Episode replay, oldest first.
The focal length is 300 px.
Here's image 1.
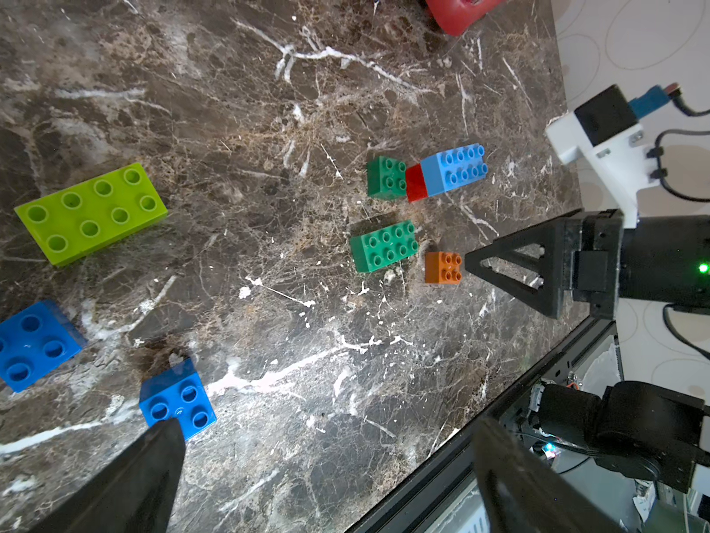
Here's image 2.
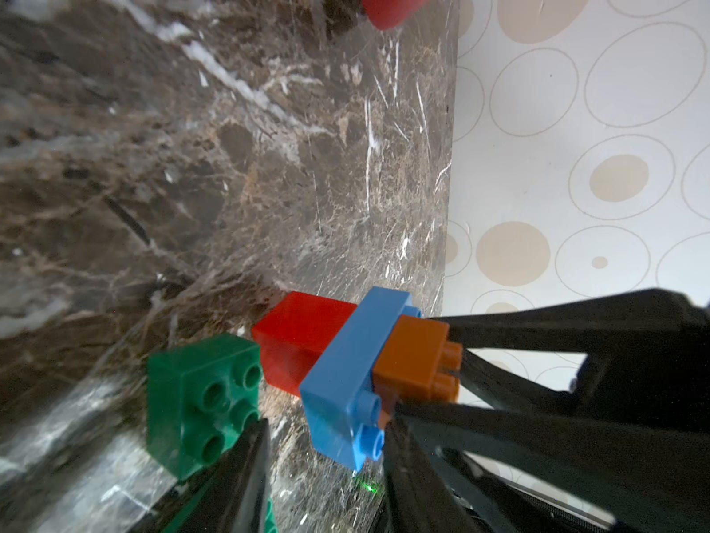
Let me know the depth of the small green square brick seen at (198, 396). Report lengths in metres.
0.083

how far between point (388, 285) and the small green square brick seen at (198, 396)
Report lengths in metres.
0.213

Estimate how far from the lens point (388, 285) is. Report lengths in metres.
0.282

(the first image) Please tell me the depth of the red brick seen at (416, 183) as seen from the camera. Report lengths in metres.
0.305

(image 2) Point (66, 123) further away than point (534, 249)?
no

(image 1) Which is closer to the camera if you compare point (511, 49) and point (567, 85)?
point (511, 49)

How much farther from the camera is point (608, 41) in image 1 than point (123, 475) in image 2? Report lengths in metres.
0.462

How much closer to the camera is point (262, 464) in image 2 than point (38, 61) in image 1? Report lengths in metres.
0.072

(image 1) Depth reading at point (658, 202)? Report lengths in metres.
0.556

